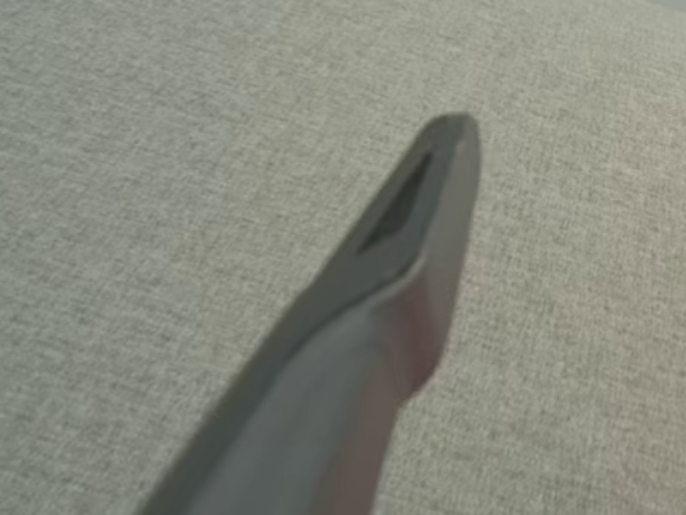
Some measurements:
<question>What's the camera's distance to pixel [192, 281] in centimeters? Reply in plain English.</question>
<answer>Approximately 21.0 centimeters.</answer>
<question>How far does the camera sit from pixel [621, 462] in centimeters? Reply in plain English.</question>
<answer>18.7 centimeters.</answer>
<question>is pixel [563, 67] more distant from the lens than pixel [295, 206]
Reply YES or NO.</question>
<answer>YES</answer>
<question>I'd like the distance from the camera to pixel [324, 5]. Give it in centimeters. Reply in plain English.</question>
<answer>Depth: 28.2 centimeters.</answer>
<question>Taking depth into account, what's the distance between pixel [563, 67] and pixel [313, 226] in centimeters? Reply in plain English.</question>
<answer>Roughly 11.3 centimeters.</answer>
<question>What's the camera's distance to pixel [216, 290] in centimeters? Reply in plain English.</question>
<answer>About 20.9 centimeters from the camera.</answer>
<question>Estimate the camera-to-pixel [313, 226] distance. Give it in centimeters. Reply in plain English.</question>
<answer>22.2 centimeters from the camera.</answer>
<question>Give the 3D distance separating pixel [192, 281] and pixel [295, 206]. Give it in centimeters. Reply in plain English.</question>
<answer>3.1 centimeters or so.</answer>
